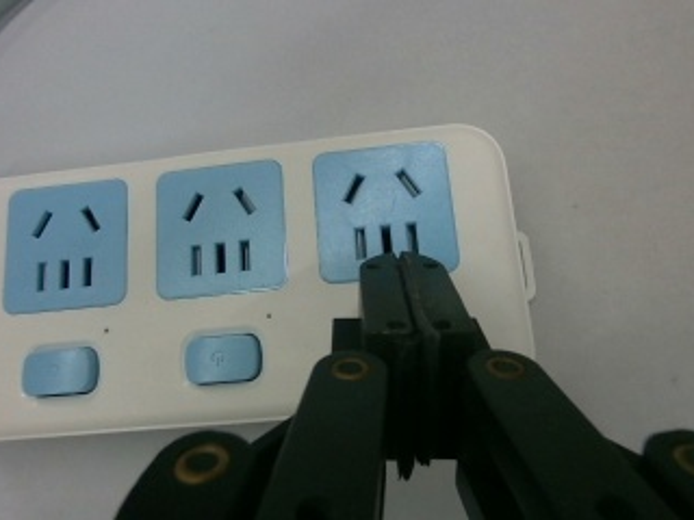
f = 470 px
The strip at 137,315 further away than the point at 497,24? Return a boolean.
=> false
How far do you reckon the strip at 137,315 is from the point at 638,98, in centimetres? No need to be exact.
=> around 16 cm
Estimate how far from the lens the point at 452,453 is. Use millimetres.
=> around 79 mm
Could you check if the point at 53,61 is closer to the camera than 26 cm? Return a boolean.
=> true
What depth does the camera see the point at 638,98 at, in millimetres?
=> around 149 mm
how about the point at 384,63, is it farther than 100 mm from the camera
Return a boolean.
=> true
